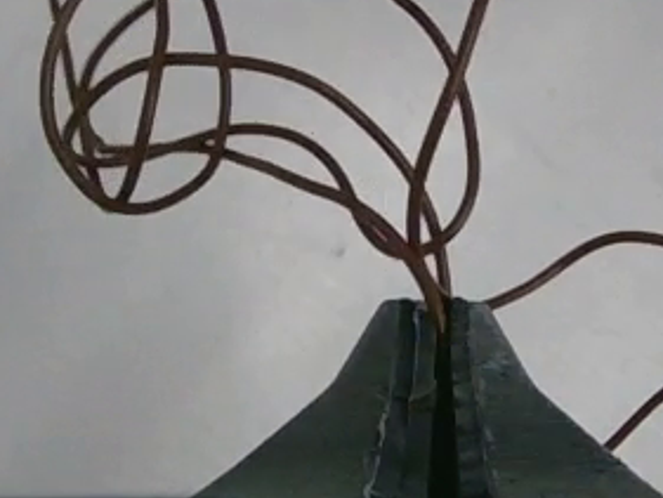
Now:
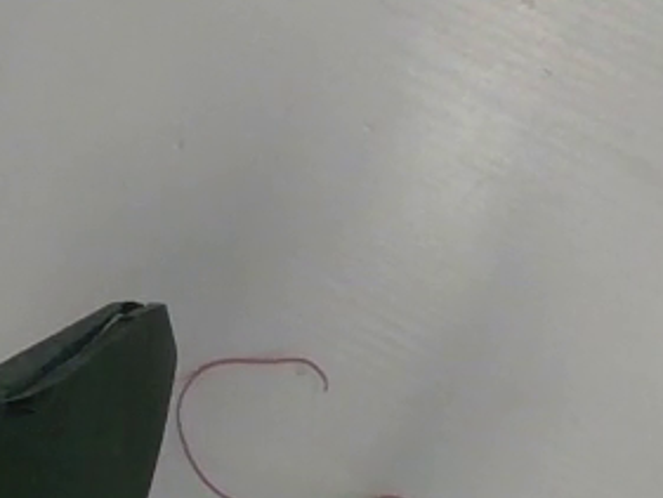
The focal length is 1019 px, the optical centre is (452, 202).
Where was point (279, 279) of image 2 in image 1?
hidden
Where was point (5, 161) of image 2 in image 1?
[174, 238]
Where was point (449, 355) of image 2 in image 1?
hidden
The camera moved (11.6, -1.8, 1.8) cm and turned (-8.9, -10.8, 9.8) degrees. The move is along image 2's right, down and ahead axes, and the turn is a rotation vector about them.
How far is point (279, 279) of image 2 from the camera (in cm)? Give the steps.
Match in image 1: hidden, so can't triangulate
Depth by eye ≈ 33.7 cm
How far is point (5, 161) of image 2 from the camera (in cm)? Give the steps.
Match in image 1: (174, 238)
Lens distortion: small
With the camera's turn undone = (174, 238) rotated by (8.9, 10.8, -9.8) degrees = (368, 110)
Shift in x = 368 - 5 = 363 px
Pixels from centre = 368 - 452 = -84 px
Depth = (focal length · move right - pixels from centre · move ahead) / shift = (1019 · 11.6 - (-84) · 1.8) / 363 = (11820.4 - (-151.2)) / 363 = 11971.6 / 363 = 33.0 cm
